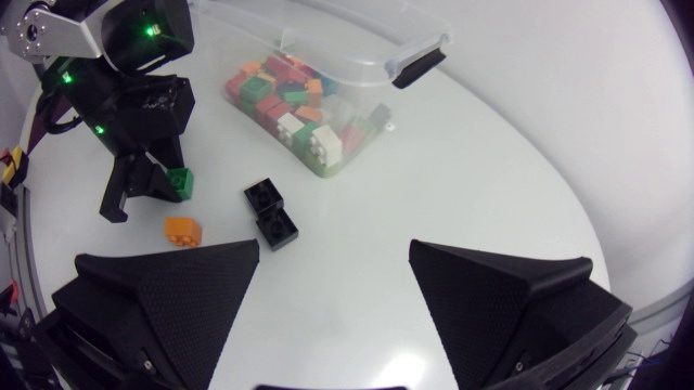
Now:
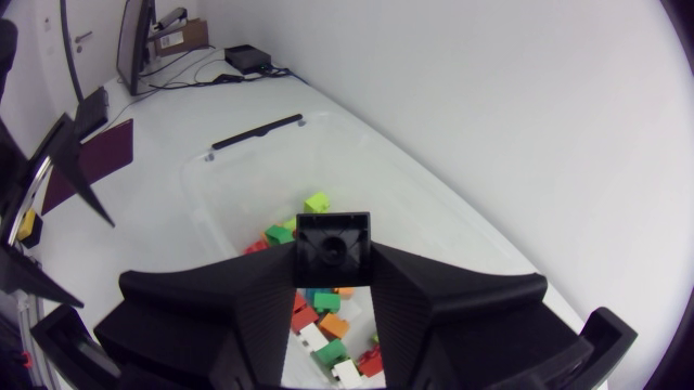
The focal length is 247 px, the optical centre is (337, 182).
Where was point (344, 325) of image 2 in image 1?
[318, 114]
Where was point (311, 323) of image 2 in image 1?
[287, 113]
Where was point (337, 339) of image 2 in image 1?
[313, 122]
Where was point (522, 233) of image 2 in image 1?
[473, 80]
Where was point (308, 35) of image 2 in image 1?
out of view
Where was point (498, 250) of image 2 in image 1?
[452, 90]
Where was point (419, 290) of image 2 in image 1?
on the gripper
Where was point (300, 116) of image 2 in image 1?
out of view
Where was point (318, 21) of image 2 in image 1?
out of view
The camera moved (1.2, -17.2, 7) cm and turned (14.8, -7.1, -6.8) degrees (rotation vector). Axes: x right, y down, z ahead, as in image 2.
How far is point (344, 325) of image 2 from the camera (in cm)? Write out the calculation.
Match in image 1: (318, 114)
Lens distortion: too large to triangulate
Estimated depth ≈ 25.0 cm
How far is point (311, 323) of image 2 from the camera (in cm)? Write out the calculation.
Match in image 1: (287, 113)
Lens distortion: too large to triangulate
Estimated depth ≈ 24.6 cm
